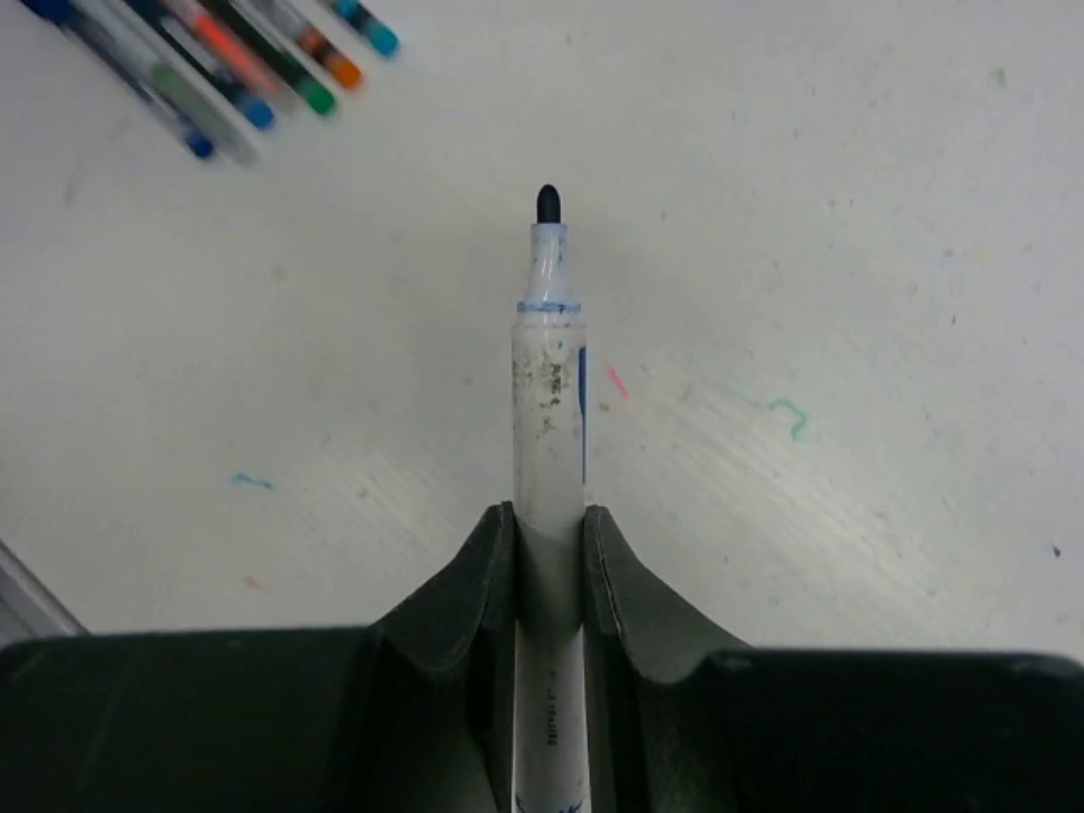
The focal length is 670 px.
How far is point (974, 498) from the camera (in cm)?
22.4
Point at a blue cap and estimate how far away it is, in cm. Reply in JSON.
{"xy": [254, 109], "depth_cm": 25.9}
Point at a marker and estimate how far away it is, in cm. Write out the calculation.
Position in the image: (547, 334)
Edge pixels: (513, 499), (583, 498)
Size in pixels = sqrt((583 - 513)^2 + (499 - 498)^2) = 70 px
Actual size: about 1.4 cm
Distance from the camera = focal length * actual size / size in pixels = 670 * 1.4 / 70 = 13.4 cm
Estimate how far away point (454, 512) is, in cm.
23.9
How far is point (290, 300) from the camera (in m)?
0.253
